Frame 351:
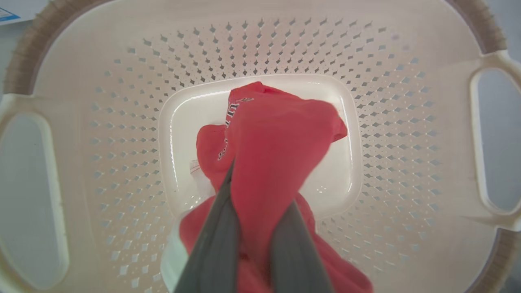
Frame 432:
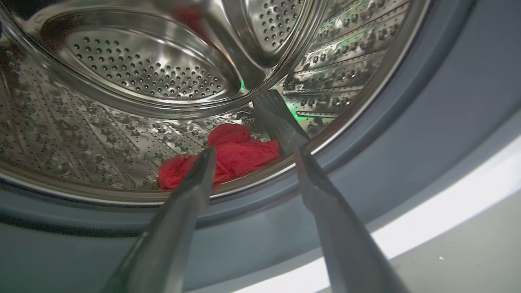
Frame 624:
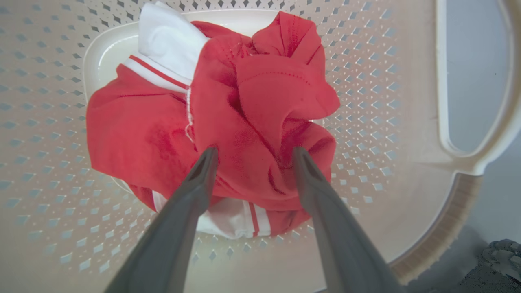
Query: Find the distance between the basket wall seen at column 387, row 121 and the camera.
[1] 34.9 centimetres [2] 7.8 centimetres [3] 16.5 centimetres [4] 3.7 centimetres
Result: 3
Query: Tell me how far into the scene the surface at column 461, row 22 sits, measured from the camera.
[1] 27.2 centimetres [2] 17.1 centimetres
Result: 1
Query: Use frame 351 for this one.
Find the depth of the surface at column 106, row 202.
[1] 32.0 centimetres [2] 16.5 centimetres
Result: 2
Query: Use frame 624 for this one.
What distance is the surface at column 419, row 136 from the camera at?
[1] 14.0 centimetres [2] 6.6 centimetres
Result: 1
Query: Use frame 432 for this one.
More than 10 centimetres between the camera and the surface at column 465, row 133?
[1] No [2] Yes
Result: 2
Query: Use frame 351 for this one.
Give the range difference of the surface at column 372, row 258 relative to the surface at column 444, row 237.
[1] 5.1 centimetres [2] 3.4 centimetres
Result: 2
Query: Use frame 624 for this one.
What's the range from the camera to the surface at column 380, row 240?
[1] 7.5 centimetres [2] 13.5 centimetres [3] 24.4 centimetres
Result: 2
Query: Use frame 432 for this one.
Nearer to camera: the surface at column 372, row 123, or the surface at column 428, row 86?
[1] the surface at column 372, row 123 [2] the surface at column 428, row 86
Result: 2
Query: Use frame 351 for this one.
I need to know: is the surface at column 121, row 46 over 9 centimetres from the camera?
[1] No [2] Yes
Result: 2
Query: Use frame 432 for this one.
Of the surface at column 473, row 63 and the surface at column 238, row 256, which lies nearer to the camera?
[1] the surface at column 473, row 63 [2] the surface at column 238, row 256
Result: 1
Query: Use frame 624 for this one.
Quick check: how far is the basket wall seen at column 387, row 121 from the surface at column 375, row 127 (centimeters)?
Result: 1.2 centimetres
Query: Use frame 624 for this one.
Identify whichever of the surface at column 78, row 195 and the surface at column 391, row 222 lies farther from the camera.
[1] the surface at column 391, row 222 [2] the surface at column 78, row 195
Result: 2
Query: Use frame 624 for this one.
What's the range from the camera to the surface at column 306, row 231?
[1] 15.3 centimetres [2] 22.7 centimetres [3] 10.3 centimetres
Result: 1
